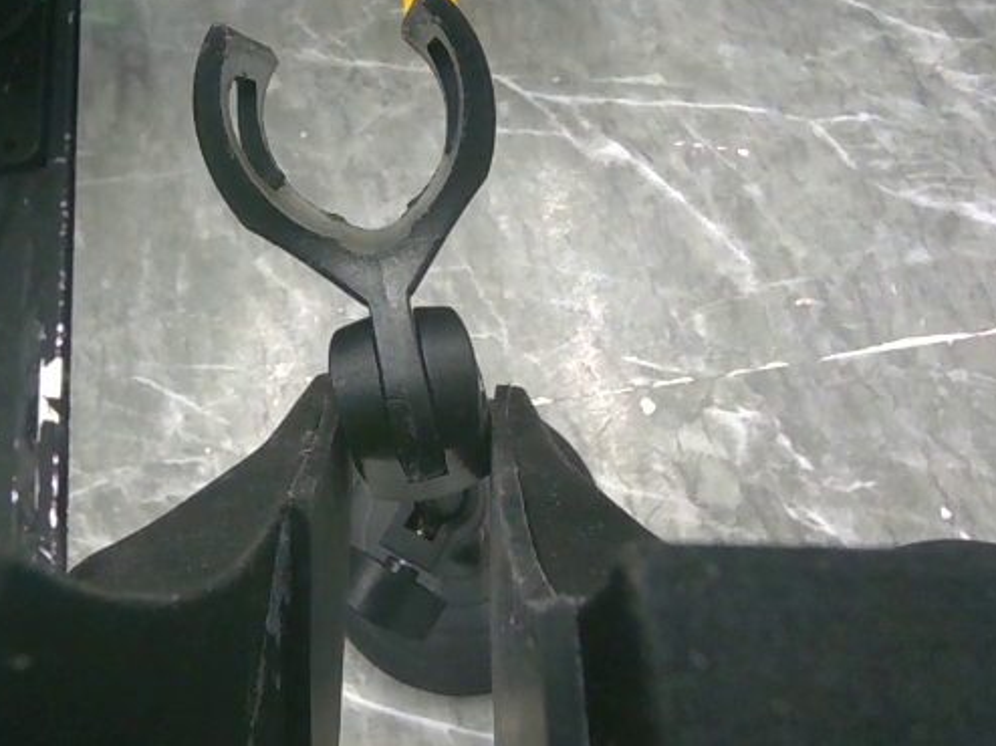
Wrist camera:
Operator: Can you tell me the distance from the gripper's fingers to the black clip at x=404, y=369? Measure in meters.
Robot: I estimate 0.030 meters.
